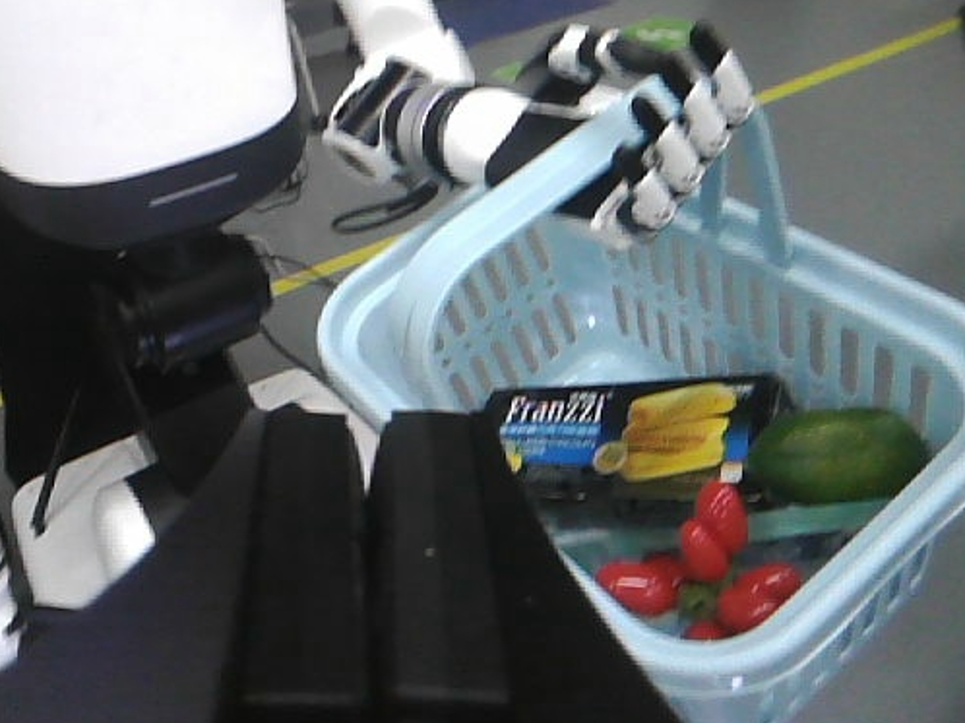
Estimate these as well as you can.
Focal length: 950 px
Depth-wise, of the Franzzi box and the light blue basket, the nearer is the light blue basket.
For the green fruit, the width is 4.5 cm.
